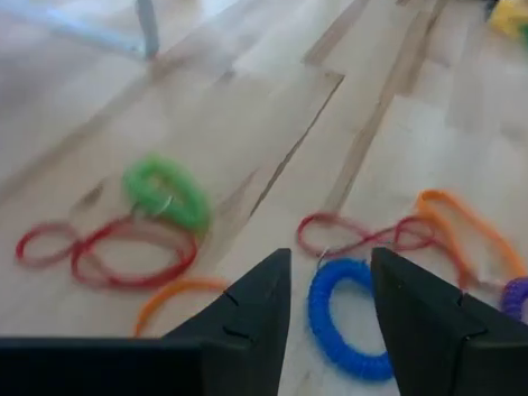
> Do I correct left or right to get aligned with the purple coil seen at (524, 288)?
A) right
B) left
A) right
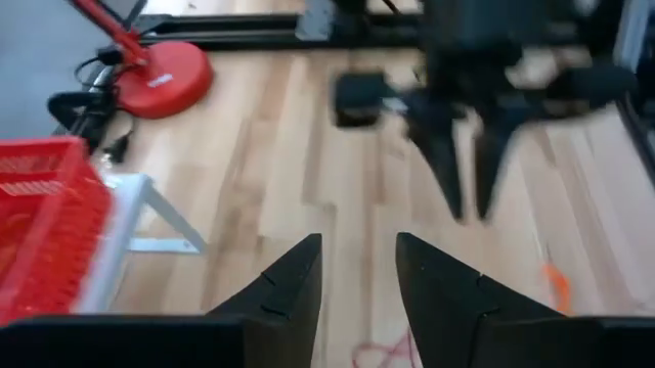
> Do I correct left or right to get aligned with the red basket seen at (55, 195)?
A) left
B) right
A) left
